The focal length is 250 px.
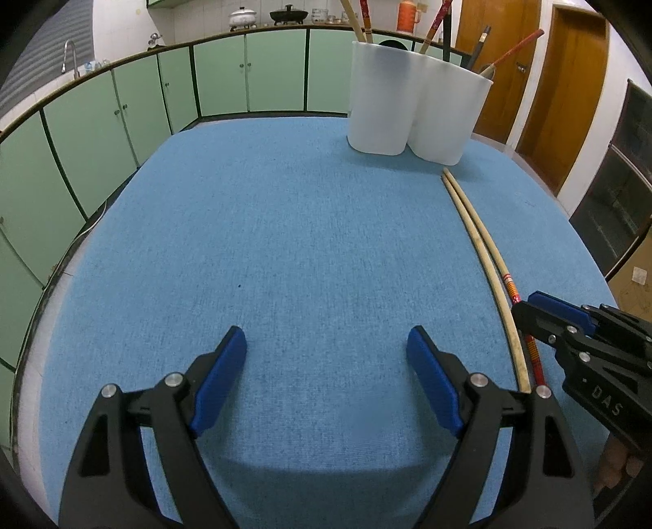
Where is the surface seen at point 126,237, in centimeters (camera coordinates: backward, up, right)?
(-15.9, 2.5, -16.8)

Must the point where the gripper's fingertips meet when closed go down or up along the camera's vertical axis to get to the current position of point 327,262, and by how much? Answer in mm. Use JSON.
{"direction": "up", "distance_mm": 38}

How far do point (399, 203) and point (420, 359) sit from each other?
0.451ft

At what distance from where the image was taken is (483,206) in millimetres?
210

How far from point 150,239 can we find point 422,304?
19.8cm

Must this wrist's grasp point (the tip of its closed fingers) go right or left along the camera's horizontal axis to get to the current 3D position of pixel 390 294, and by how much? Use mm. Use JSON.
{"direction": "right", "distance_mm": 37}

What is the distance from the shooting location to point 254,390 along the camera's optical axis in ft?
0.343

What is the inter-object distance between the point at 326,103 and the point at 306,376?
2010 millimetres

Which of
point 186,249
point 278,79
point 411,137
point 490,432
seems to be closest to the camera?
point 490,432

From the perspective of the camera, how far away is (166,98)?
1.186m

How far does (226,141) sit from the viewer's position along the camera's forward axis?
26.3 centimetres

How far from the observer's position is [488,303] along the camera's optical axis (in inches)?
5.52

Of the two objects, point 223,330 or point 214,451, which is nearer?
point 214,451

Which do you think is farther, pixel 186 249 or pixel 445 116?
pixel 445 116

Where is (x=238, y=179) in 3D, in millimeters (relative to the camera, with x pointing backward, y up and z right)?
(-208, 80, -81)

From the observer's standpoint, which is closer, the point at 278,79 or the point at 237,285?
the point at 237,285

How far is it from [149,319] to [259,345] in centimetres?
7.3

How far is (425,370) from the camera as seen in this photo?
0.092m

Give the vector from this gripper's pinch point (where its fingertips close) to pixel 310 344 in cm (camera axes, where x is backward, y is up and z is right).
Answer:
(1.0, -0.4, -0.8)

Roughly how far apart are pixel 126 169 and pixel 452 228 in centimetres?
163.5

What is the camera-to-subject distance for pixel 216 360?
8.6 centimetres

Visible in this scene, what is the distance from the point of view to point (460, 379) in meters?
0.075

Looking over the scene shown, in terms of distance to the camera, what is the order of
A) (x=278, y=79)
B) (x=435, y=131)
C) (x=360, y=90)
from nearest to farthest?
1. (x=360, y=90)
2. (x=435, y=131)
3. (x=278, y=79)

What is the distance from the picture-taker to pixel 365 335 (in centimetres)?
12.5

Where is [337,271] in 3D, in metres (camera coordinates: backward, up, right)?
(-0.150, -0.002, 0.006)

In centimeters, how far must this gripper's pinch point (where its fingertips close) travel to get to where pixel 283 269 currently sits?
4.6

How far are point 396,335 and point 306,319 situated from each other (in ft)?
0.159
